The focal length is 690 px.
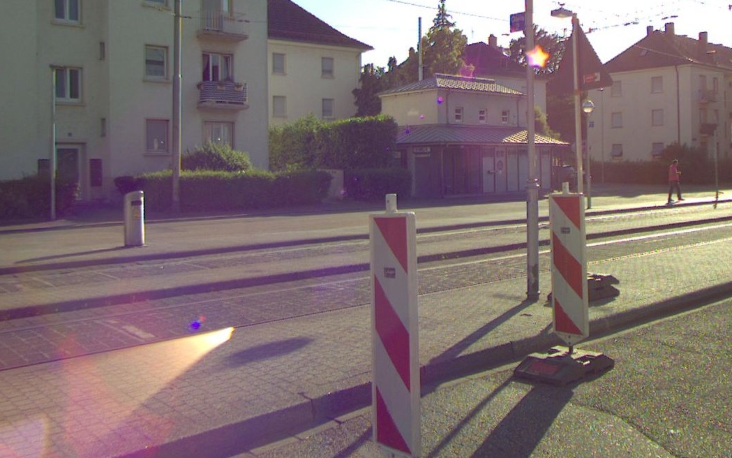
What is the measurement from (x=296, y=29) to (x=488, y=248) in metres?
38.7

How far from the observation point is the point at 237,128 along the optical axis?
98.5 ft

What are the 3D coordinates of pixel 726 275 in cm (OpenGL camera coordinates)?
(447, -54, -868)

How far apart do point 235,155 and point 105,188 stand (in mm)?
5086

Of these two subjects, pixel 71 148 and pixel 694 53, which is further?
pixel 694 53

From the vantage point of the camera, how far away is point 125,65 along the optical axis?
2656cm

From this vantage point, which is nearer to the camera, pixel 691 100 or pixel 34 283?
pixel 34 283

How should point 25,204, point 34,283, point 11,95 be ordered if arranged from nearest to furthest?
point 34,283, point 25,204, point 11,95

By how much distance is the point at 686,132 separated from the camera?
60.1 m

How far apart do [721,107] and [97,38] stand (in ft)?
186

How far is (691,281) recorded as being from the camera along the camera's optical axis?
8.20 metres

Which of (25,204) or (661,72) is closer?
(25,204)

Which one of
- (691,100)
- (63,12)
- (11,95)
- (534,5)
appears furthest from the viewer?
(691,100)

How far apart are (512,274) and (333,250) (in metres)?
4.22

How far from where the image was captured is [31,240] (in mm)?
15541

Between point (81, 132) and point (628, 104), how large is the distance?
52.2m

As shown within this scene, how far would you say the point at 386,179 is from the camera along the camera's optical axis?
98.8 feet

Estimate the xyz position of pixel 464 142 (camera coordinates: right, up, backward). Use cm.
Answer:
(504, 430, -3536)

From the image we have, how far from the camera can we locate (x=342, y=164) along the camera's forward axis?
32680 millimetres

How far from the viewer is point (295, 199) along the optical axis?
26.9 m

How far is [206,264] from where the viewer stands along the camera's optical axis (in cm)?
1168

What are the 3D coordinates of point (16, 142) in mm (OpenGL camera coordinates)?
(-12325, 2943, -24252)

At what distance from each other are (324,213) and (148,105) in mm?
9415
